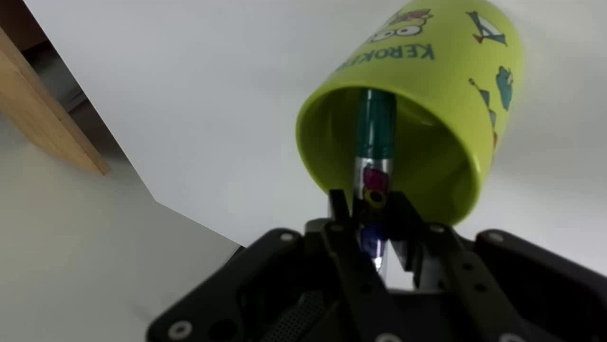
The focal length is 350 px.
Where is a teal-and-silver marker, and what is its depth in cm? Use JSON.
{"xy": [376, 120], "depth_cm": 15.0}
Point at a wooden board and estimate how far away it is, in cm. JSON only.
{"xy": [34, 110], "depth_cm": 103.5}
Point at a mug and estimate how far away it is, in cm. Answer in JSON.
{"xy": [441, 56], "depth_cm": 13.8}
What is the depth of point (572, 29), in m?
0.162
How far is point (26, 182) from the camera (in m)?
1.211
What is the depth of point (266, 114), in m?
0.333
